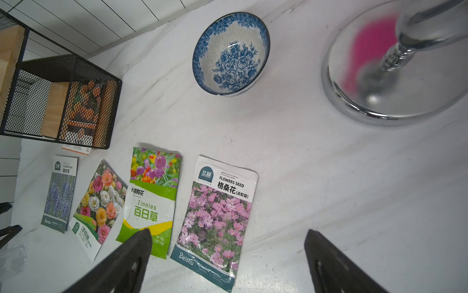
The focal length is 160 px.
Input: If the seed bag at (148, 209) were pushed to the left in the image, would it end up nearer the photo's centre? Return JSON.
Output: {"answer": "no"}
Input: If the gripper is at the image centre, which way, right or left, must it move in the image to reach the seed bag at (148, 209)? Return JSON.
Output: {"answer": "left"}
